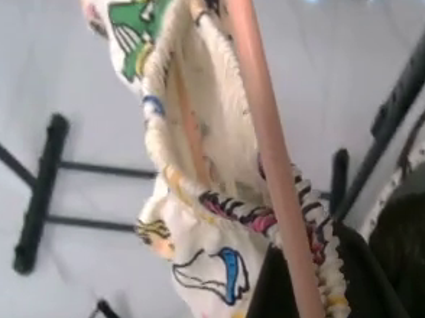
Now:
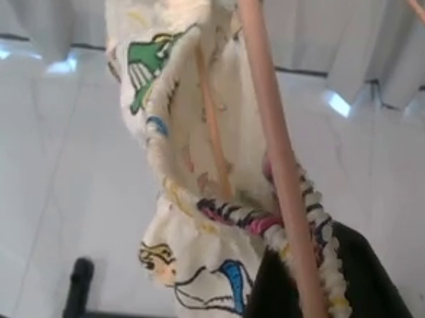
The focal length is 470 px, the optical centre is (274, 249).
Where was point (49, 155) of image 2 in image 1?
[31, 24]
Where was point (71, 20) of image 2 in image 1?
out of view
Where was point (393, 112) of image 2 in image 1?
out of view
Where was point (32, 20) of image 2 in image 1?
out of view
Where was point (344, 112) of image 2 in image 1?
out of view
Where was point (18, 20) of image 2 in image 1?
out of view
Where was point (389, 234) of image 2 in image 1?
[345, 106]
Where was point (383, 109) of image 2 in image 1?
out of view
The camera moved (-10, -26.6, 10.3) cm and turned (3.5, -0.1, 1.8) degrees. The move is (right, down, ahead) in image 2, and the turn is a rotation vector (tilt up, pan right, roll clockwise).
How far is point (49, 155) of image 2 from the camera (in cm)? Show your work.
Match in image 1: (31, 24)
Lens distortion: too large to triangulate
Depth by eye ~ 115.3 cm
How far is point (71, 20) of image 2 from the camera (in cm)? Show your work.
Match in image 1: out of view, so can't triangulate
Depth by eye ~ 113.8 cm
